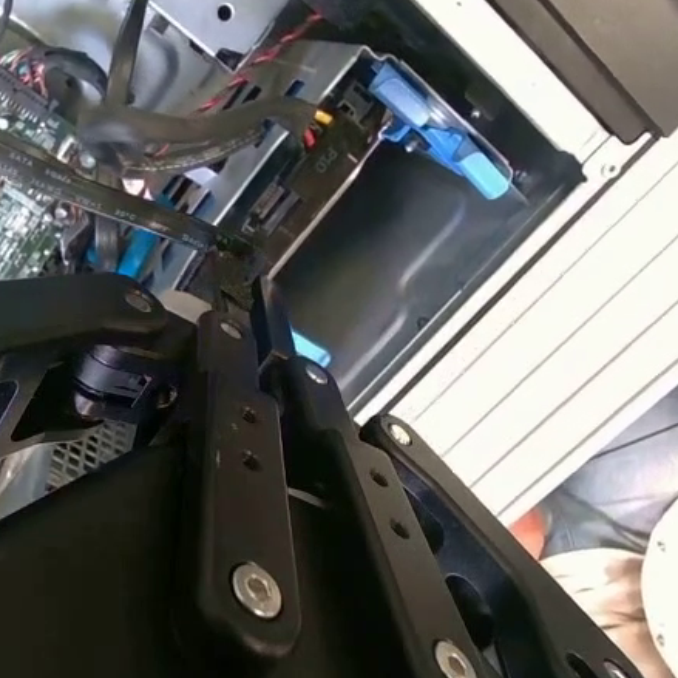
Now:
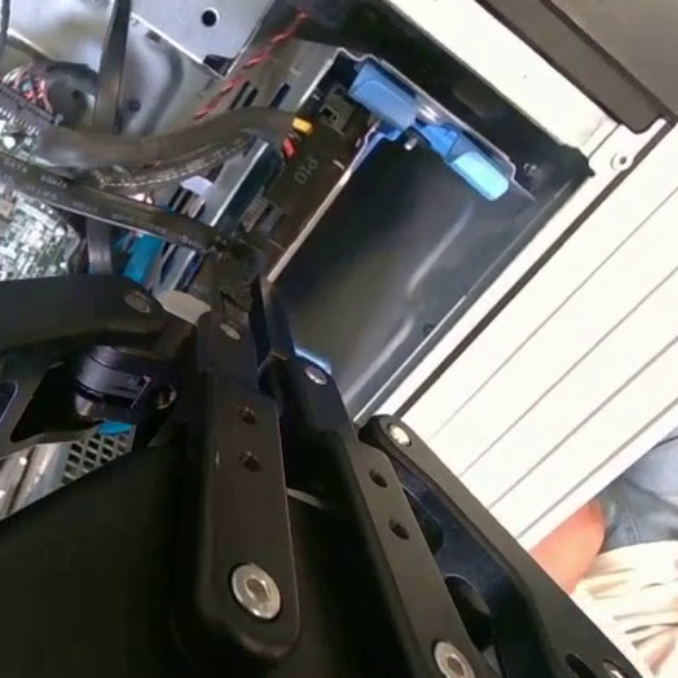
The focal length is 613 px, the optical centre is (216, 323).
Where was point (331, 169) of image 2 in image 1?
[345, 161]
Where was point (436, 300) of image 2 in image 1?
[429, 295]
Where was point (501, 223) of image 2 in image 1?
[492, 224]
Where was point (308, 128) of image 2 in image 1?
[329, 121]
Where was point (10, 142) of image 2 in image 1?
[2, 125]
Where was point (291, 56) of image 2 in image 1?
[299, 56]
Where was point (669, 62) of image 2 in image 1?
[658, 81]
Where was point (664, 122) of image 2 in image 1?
[650, 136]
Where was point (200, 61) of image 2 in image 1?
[212, 54]
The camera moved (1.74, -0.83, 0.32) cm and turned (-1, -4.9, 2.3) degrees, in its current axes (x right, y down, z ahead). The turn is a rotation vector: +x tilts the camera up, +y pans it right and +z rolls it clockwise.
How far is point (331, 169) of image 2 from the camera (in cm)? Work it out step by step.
In image 1: (345, 161)
Lens distortion: small
Without the rotation = (345, 161) rotated by (1, 4.9, -2.3) degrees = (395, 140)
Shift in x = 395 − 331 = 64 px
Pixels from centre = 395 − 216 = 179 px
Depth = (focal length × move right − pixels from centre × move ahead) / shift = (613 × 1.74 − 179 × 0.32) / 64 = (1066.62 − 57.28) / 64 = 1009.34 / 64 = 15.8 cm
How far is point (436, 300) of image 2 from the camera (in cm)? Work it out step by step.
In image 1: (429, 295)
Lens distortion: small
Without the rotation = (429, 295) rotated by (1, 4.9, -2.3) degrees = (488, 273)
Shift in x = 488 − 436 = 52 px
Pixels from centre = 488 − 216 = 272 px
Depth = (focal length × move right − pixels from centre × move ahead) / shift = (613 × 1.74 − 272 × 0.32) / 52 = (1066.62 − 87.04) / 52 = 979.58 / 52 = 18.8 cm
